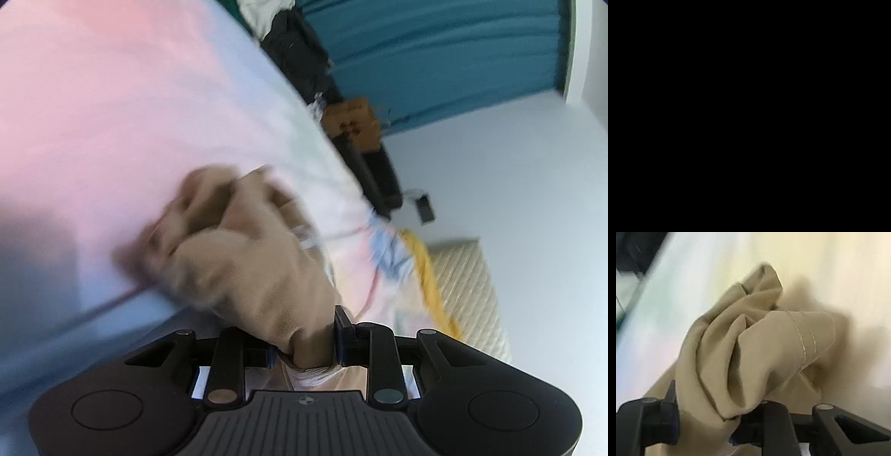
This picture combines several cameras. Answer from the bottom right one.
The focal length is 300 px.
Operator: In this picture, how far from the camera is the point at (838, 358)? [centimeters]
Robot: 20.2 cm
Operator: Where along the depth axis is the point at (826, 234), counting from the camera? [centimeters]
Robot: 25.1 cm
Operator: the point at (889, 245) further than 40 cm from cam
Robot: no
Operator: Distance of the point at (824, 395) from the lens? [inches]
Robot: 7.8 in
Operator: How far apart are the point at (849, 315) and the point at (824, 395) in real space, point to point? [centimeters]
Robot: 5.8 cm
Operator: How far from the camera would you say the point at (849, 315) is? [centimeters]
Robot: 20.8 cm
